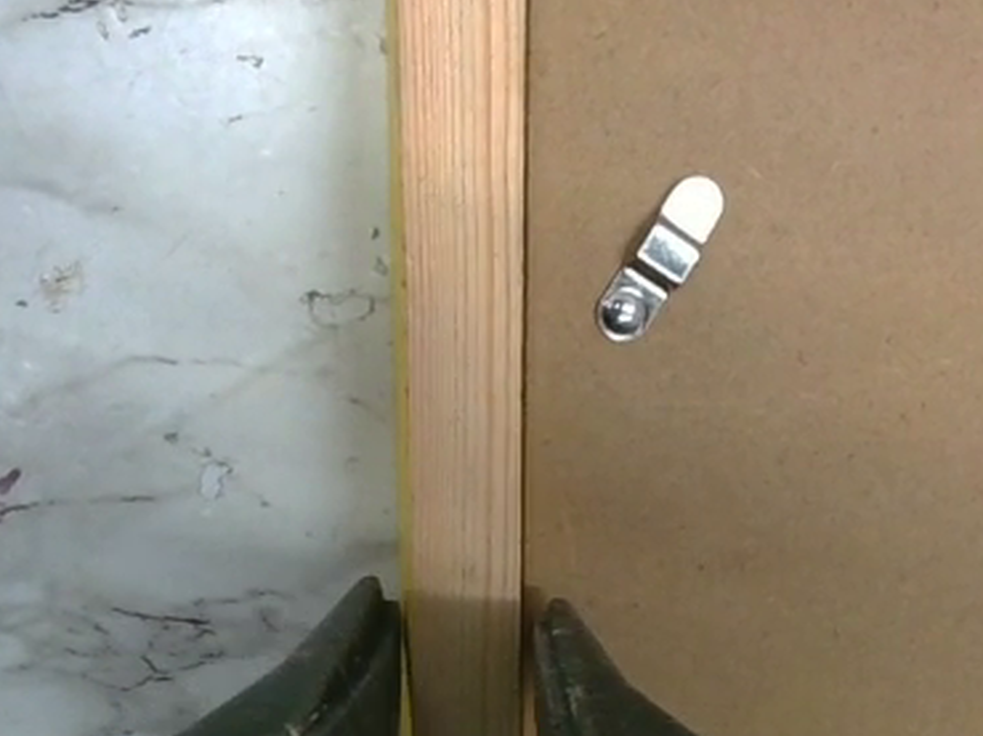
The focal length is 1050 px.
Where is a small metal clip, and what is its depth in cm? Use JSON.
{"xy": [689, 216], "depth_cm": 13.9}
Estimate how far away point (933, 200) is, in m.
0.143
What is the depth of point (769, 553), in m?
0.154
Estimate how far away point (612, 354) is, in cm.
14.2
